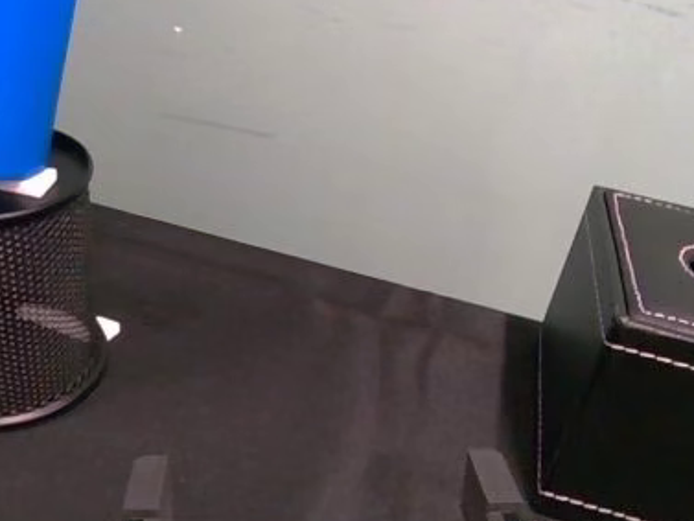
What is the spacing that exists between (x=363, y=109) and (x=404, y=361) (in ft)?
1.254

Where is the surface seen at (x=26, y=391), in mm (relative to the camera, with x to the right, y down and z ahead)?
(-125, 51, 271)

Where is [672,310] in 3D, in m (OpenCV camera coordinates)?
(0.113, 0.017, 0.266)

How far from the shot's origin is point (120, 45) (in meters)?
0.705

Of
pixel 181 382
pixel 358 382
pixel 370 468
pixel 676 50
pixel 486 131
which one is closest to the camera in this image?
pixel 370 468

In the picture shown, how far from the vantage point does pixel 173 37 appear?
692 millimetres

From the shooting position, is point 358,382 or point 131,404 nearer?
point 131,404

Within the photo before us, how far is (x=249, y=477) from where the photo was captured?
281 mm

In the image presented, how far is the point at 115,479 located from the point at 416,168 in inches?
19.84

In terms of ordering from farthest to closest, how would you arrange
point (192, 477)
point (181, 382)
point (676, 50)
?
point (676, 50) > point (181, 382) > point (192, 477)

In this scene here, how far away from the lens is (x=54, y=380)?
27.9cm

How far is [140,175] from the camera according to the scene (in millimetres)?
771

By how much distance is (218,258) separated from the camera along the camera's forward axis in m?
0.416

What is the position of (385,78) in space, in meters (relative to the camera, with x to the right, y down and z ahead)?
(0.035, -0.169, 0.677)

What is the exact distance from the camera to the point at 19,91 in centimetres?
22.8

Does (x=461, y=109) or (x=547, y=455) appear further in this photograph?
(x=461, y=109)

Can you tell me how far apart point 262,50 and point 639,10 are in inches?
12.85

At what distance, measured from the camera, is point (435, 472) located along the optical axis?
1.001ft

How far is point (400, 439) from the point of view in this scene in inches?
12.49

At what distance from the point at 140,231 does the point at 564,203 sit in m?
0.431

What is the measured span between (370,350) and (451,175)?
1.234ft
